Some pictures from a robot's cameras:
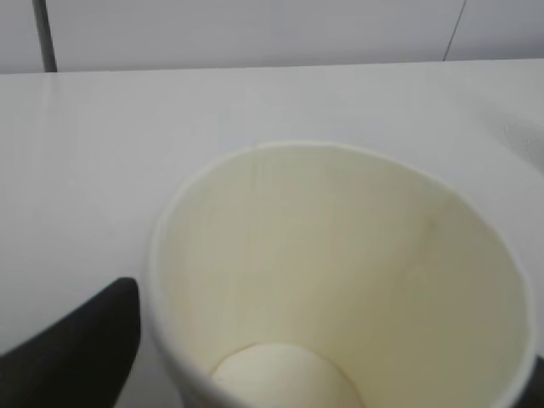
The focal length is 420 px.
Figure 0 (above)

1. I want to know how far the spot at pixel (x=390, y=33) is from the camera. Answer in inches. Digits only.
16.5
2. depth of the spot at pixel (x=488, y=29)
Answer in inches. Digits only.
18.4
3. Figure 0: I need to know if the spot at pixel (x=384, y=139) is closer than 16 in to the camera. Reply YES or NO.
YES
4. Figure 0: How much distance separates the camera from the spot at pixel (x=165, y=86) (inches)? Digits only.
12.3
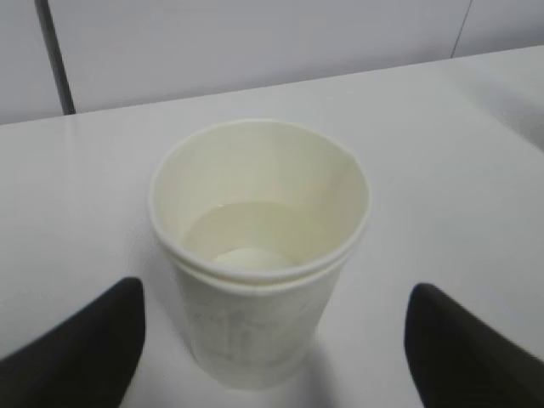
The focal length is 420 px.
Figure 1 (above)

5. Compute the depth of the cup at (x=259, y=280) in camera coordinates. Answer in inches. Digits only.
4.1
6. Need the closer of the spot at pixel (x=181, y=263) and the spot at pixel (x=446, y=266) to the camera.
spot at pixel (x=181, y=263)
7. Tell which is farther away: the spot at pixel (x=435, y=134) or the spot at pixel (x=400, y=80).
spot at pixel (x=400, y=80)
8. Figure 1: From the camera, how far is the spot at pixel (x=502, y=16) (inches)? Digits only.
18.1
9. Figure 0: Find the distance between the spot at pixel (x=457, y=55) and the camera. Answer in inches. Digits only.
18.6
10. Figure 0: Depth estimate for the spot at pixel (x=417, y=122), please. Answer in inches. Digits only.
12.5
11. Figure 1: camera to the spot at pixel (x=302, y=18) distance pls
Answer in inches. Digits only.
14.0
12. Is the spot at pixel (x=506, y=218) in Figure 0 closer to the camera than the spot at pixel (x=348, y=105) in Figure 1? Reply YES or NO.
YES
